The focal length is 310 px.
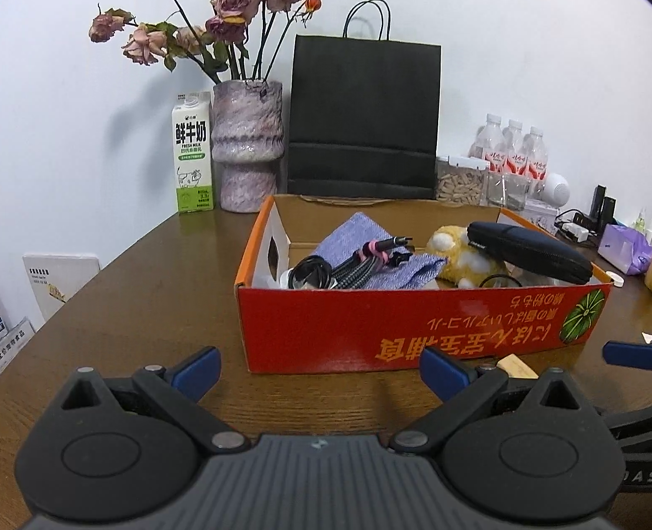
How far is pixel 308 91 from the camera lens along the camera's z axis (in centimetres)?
47.1

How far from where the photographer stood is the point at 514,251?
0.736 feet

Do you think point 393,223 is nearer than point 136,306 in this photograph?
No

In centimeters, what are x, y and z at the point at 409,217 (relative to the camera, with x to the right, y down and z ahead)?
(11.2, -6.4, 40.3)

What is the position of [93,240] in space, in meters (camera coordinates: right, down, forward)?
(-0.655, -0.074, 0.705)

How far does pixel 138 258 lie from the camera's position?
1.223ft

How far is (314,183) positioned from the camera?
1.745 feet

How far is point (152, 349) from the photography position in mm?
222

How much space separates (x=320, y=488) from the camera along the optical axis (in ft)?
0.146

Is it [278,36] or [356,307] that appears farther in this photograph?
[278,36]

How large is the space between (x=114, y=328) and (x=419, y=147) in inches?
20.28

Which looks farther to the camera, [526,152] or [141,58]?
[526,152]

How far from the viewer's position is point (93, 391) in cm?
6.9

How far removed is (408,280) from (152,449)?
18.4 centimetres

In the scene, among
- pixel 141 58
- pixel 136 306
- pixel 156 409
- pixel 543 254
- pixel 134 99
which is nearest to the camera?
pixel 156 409

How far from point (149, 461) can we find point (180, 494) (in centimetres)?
1.1

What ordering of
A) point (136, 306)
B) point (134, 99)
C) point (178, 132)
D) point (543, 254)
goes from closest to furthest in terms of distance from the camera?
1. point (543, 254)
2. point (136, 306)
3. point (178, 132)
4. point (134, 99)

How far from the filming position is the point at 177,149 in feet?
1.683

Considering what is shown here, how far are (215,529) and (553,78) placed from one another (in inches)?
35.21

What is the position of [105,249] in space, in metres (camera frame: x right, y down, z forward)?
(-0.617, -0.046, 0.719)

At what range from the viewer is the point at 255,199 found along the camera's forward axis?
552 millimetres

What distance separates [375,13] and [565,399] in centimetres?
69.7

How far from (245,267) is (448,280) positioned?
230mm
